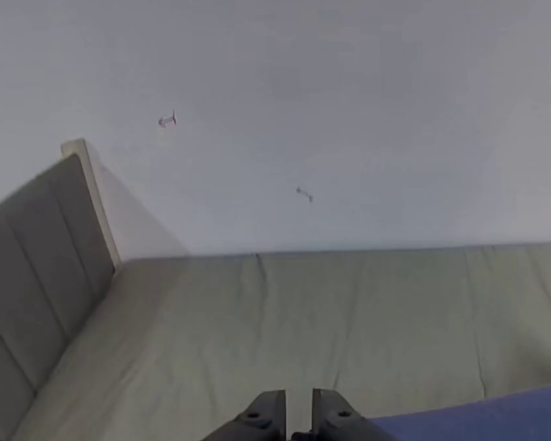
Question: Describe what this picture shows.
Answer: A bare, greyish-beige mattress with a grey padded headboard on the left sits against a plain pale wall, with dark gripper fingers at the bottom edge.

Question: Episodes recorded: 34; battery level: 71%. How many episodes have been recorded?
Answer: 34 episodes have been recorded.

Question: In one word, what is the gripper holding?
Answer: Nothing

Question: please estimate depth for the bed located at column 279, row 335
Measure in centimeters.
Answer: 73.7

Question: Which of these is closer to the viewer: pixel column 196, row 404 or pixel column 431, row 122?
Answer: pixel column 196, row 404

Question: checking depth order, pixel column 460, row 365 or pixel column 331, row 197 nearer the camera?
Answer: pixel column 460, row 365

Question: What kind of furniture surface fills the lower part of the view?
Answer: A bed or padded mattress

